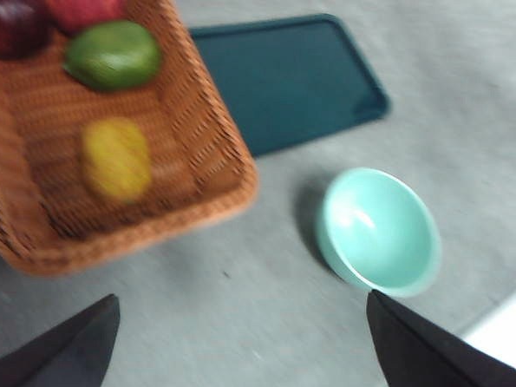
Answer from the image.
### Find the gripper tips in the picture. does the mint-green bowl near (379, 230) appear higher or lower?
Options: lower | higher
higher

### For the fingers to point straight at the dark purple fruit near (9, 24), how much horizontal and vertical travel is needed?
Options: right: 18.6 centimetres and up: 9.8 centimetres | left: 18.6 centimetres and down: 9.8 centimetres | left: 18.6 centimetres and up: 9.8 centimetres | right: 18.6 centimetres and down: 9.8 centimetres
left: 18.6 centimetres and up: 9.8 centimetres

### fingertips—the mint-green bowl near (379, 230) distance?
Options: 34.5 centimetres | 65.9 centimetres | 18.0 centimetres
34.5 centimetres

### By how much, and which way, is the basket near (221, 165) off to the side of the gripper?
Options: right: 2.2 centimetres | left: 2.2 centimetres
left: 2.2 centimetres

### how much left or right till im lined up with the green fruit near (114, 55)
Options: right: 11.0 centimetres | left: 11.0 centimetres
left: 11.0 centimetres

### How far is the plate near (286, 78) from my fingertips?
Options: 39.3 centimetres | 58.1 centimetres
39.3 centimetres

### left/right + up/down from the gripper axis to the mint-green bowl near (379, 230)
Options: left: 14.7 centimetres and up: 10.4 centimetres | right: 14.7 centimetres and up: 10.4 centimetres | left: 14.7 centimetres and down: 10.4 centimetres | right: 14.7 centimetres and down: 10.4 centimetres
right: 14.7 centimetres and down: 10.4 centimetres

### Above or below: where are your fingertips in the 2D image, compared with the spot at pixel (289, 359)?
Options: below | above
above

